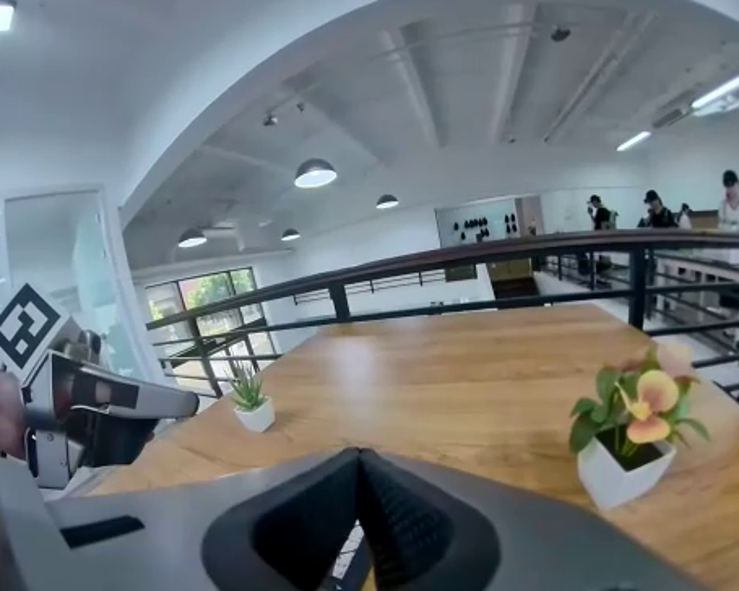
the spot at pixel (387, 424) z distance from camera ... 32.6cm
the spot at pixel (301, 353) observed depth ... 71.7cm
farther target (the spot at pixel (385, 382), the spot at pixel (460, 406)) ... the spot at pixel (385, 382)
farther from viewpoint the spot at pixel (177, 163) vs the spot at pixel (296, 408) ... the spot at pixel (177, 163)
